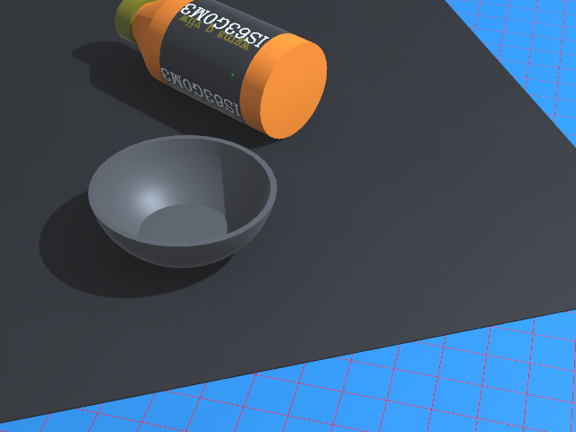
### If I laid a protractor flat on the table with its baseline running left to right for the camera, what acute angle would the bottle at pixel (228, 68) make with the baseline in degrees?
41 deg.

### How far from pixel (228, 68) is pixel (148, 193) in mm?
87 millimetres.

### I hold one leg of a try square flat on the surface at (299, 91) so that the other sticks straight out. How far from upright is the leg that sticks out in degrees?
90 deg.

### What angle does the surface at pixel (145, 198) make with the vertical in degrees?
45 deg.

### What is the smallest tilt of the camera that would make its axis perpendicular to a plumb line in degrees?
38 deg.

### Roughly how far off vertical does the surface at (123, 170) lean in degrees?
22 deg.

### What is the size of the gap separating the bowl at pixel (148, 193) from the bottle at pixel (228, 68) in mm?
38 millimetres.

